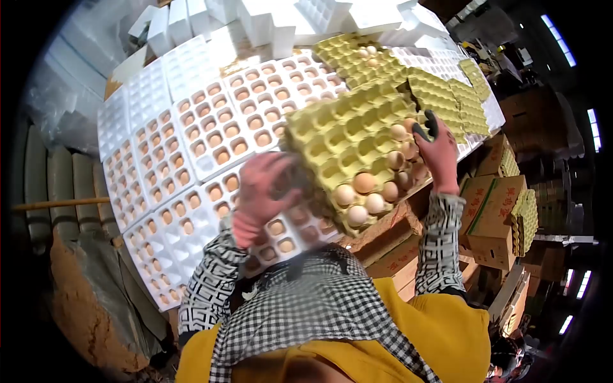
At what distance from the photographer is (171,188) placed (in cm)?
47.5

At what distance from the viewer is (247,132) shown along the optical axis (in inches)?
20.12

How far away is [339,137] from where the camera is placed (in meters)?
0.388

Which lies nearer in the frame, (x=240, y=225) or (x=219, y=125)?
(x=240, y=225)

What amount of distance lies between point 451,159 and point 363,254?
1.254 meters

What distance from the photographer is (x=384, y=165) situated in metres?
0.397

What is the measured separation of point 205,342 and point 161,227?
1.358 feet

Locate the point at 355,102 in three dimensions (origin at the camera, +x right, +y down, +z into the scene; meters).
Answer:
(0.103, -0.209, 0.390)

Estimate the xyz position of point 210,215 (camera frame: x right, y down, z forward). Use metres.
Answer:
(-0.272, 0.051, 0.491)

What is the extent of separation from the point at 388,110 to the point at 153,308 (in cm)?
141.8

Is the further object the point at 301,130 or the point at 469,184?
the point at 469,184

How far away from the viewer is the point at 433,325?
16.1 centimetres

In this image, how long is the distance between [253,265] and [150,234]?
0.351 m

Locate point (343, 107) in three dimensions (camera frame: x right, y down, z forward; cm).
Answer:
(7.4, -19.3, 38.3)

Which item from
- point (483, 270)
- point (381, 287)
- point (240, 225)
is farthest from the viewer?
point (483, 270)

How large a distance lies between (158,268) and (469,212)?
5.681 ft

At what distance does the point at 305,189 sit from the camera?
1.739 feet

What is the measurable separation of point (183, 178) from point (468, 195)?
5.764 feet

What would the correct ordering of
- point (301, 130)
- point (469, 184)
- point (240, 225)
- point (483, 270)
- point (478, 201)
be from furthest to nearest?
point (483, 270)
point (469, 184)
point (478, 201)
point (301, 130)
point (240, 225)

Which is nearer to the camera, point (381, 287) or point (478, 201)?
point (381, 287)

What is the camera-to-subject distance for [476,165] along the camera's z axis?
1.399 meters

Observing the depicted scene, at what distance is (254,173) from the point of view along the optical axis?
27.5cm

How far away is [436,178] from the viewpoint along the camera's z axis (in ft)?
0.915
